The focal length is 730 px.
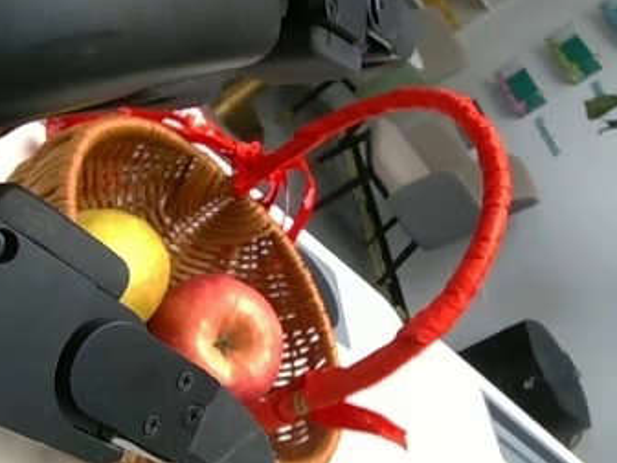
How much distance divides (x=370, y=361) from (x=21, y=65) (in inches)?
6.68

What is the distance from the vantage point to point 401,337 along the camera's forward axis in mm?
220

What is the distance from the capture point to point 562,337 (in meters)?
2.83

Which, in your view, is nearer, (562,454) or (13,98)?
(13,98)

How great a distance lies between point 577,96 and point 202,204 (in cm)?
322.2

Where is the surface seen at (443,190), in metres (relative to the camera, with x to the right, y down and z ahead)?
(0.513, -0.157, 2.821)

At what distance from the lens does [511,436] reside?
2.830 ft

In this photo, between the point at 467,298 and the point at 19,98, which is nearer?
the point at 19,98

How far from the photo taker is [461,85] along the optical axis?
3.77m

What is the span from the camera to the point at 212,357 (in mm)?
319

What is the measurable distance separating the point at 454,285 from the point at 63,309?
13.5cm

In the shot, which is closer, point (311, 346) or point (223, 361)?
point (223, 361)

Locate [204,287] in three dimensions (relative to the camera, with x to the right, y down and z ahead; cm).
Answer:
(-4.9, 2.6, 33.7)

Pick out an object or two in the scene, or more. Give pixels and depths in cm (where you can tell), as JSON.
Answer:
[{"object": "red apple", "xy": [219, 329], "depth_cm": 33.1}, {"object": "tall red handle", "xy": [482, 250], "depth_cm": 22.3}, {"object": "brown wicker basket", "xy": [320, 324], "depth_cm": 39.1}, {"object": "yellow-green pear", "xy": [131, 258]}]

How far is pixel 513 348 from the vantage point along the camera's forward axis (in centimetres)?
248.7

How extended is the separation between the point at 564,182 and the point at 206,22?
3.24 m

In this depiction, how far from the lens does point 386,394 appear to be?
63.0cm

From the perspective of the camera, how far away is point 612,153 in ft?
10.06
